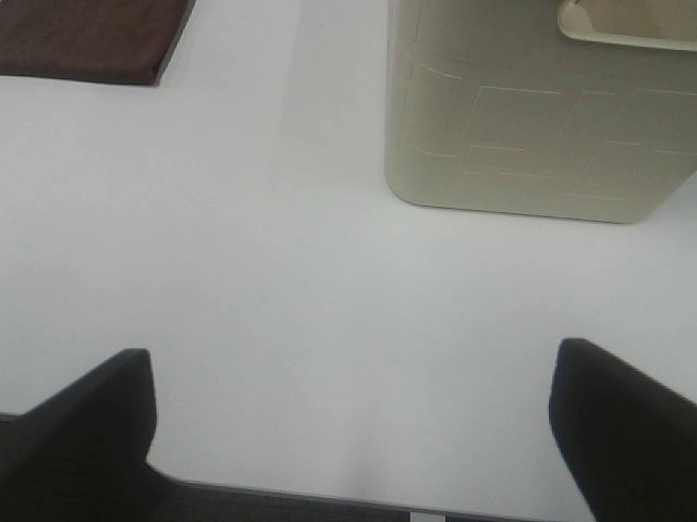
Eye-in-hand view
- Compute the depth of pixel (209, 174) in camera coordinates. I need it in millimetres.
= 432
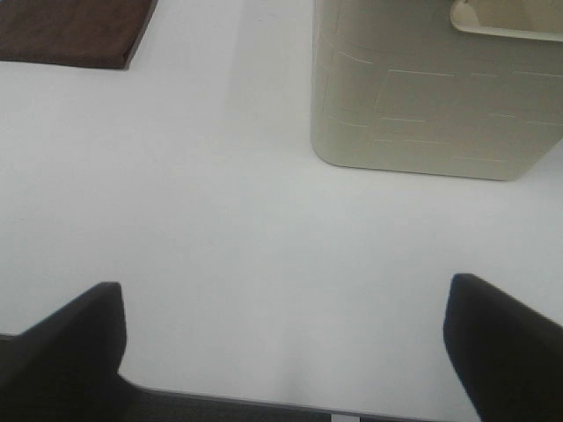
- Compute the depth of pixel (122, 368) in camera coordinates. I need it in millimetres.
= 314
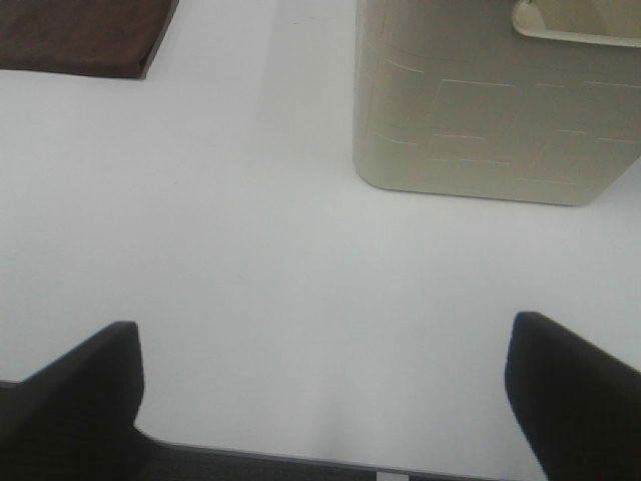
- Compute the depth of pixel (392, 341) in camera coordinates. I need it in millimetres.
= 351
